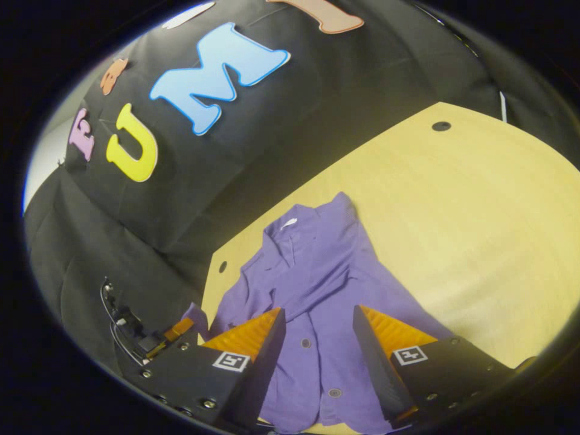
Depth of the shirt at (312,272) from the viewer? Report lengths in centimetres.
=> ~32.7 centimetres.
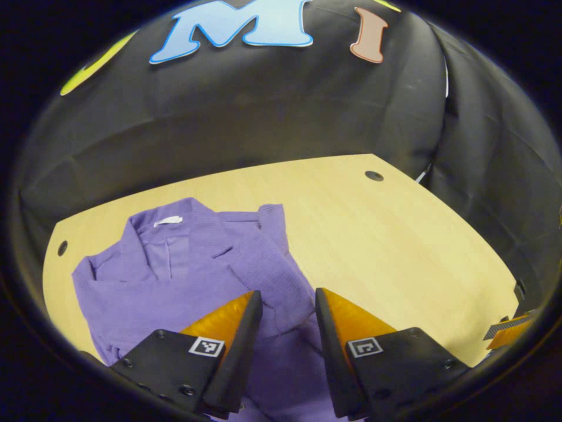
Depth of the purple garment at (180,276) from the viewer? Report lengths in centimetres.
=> ~21.5 centimetres.
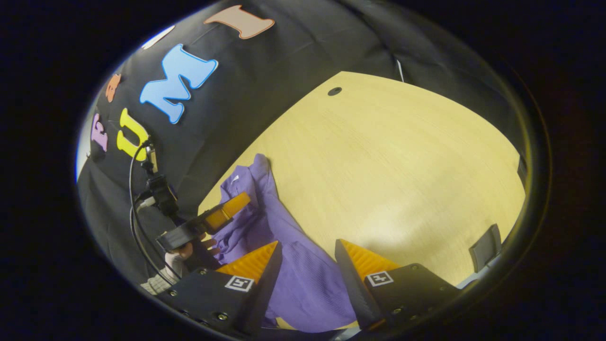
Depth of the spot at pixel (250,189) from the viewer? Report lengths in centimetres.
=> ~37.1 centimetres.
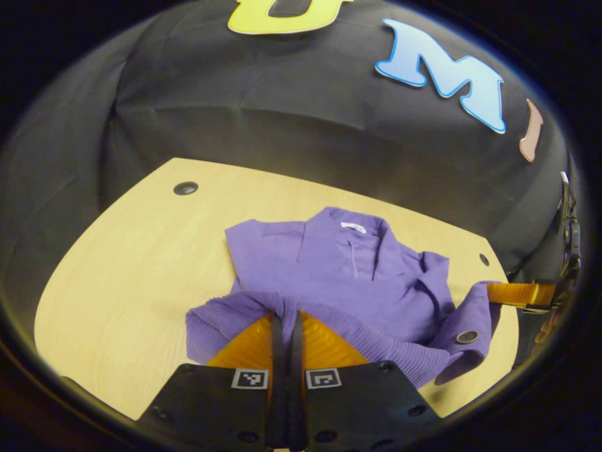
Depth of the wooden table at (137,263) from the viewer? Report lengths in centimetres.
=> ~22.2 centimetres.
